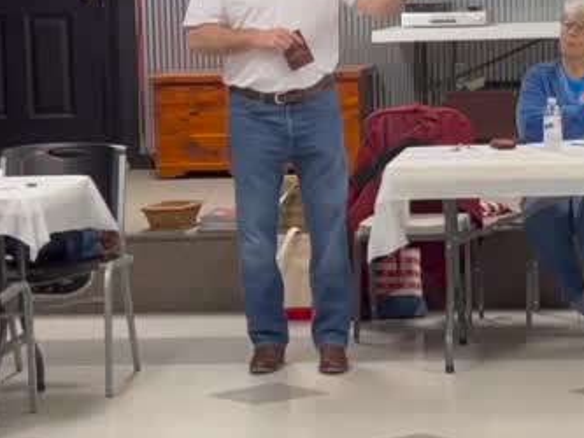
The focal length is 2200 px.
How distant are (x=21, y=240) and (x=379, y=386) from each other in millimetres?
1141

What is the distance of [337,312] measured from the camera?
22.2ft

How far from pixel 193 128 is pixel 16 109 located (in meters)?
1.24

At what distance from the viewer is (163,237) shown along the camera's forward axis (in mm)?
8164

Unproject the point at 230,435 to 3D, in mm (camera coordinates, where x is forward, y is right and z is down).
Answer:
(5951, -163, 581)

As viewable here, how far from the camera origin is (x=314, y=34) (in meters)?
6.74

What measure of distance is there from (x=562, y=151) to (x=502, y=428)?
1.23 metres

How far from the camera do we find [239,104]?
676cm

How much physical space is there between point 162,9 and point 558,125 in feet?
18.3

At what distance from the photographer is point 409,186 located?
21.5 ft

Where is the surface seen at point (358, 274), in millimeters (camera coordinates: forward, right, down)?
(7449, 226, 187)

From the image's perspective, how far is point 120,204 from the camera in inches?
272

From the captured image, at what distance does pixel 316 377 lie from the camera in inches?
265

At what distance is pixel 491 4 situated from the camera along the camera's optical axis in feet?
38.4

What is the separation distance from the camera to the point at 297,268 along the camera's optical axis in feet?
25.4

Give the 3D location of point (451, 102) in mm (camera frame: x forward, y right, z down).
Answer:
(11075, 805, -588)

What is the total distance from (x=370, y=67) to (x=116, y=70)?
1443 mm

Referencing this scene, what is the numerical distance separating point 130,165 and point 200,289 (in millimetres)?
4182
